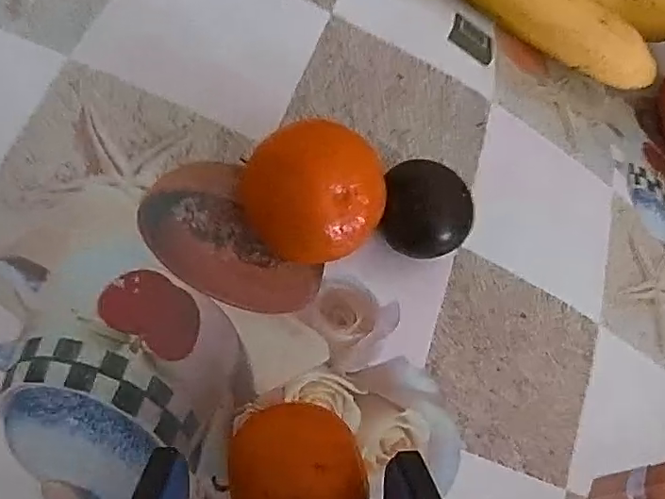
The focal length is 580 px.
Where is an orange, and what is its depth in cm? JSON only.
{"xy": [300, 482], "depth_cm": 11.3}
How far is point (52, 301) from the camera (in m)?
0.138
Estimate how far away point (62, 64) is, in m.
0.151
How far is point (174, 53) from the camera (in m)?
0.163
